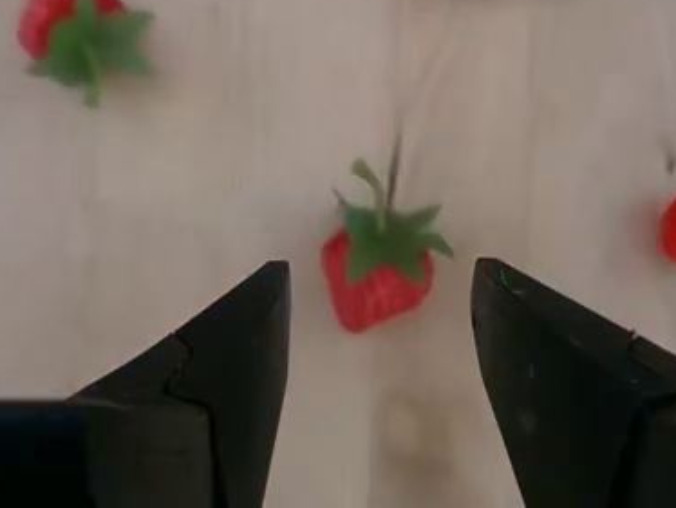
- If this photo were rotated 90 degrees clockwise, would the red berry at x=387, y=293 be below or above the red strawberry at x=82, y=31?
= below
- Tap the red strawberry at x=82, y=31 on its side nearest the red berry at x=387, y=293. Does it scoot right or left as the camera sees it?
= left
